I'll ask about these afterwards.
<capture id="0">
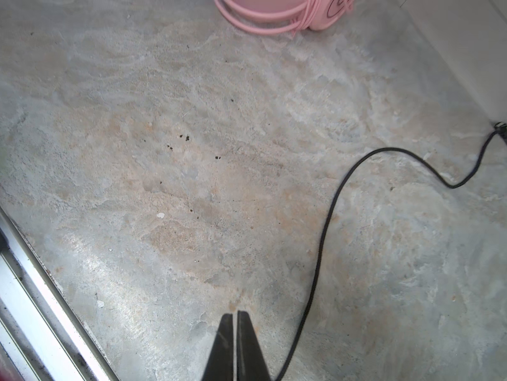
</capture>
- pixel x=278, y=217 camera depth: 297 mm
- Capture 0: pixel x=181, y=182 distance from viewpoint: 271 mm
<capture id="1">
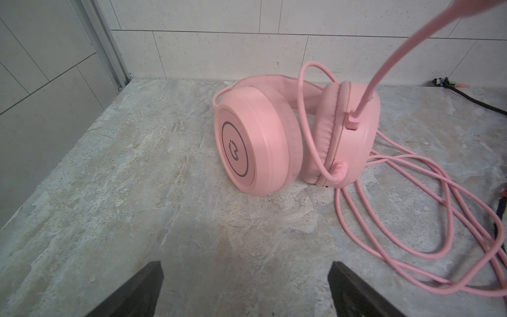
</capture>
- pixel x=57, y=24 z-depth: 284 mm
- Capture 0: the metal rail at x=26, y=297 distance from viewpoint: 196 mm
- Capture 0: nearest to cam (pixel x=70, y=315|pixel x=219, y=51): Pixel x=70, y=315
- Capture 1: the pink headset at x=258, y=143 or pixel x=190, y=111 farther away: Pixel x=190, y=111
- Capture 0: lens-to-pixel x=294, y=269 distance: 285 mm
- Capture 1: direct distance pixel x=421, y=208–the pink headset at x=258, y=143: 203 mm
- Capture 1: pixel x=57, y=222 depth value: 181 mm
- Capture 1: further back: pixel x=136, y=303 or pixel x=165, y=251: Pixel x=165, y=251
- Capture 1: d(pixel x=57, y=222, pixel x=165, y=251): 121 mm
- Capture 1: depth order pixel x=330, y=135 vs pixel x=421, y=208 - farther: Pixel x=421, y=208
